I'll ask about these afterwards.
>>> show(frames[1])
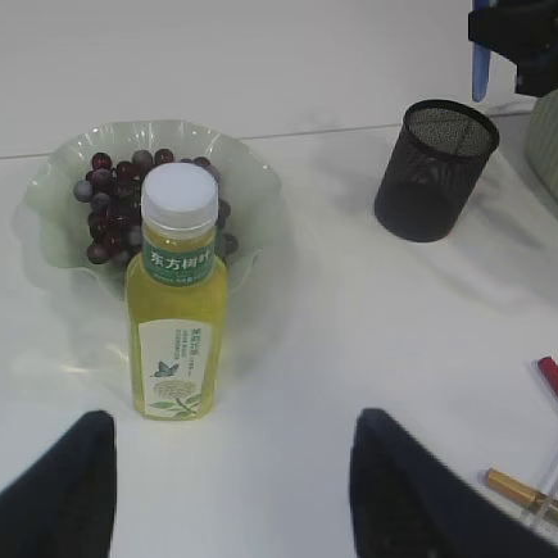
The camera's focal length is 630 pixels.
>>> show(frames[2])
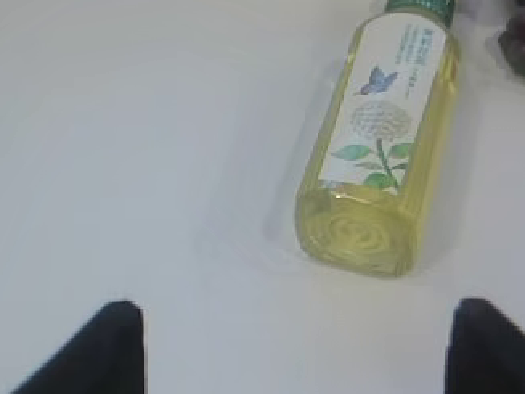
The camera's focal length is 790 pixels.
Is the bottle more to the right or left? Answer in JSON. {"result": "right"}
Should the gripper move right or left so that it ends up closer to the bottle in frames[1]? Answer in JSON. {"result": "left"}
